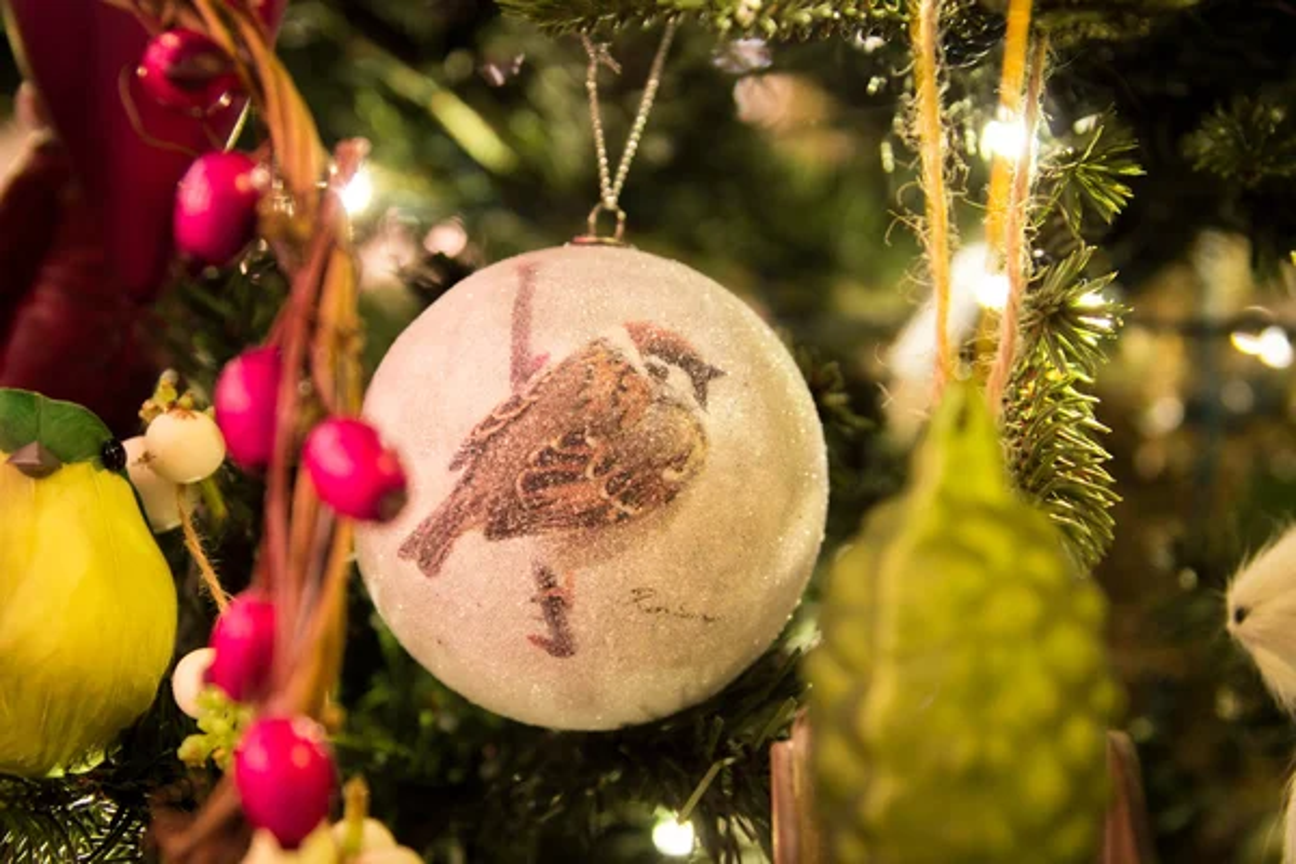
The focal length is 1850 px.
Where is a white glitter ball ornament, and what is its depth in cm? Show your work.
Pixel: (592, 489)
Edges: (571, 726), (618, 251)
Size in the image = √((618 − 571)² + (726 − 251)²) = 477 px
Real size ≈ 8.1 cm
Distance = focal length × real size ÷ size in the image = 1850 × 8.1 ÷ 477 = 31.4 cm
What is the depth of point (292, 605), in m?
0.240
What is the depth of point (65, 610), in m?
0.302
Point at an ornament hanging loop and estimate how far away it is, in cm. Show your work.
Pixel: (631, 143)
Edges: (601, 245), (666, 22)
Size in the image = √((666 − 601)² + (245 − 22)²) = 232 px
Real size ≈ 4.4 cm
Distance = focal length × real size ÷ size in the image = 1850 × 4.4 ÷ 232 = 35.1 cm
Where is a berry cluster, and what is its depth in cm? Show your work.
Pixel: (255, 443)
Edges: (197, 35), (294, 845)
Size in the image = √((294 − 197)² + (845 − 35)²) = 816 px
Real size ≈ 11.0 cm
Distance = focal length × real size ÷ size in the image = 1850 × 11.0 ÷ 816 = 24.9 cm
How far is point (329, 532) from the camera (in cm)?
24.4
